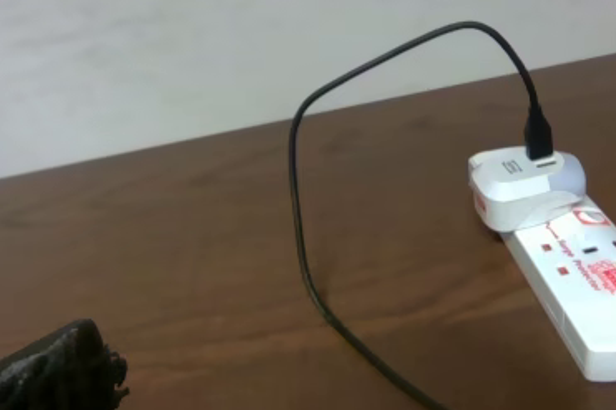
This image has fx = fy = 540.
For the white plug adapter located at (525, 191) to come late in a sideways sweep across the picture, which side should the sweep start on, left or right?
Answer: left
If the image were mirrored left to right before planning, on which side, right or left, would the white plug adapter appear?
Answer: left
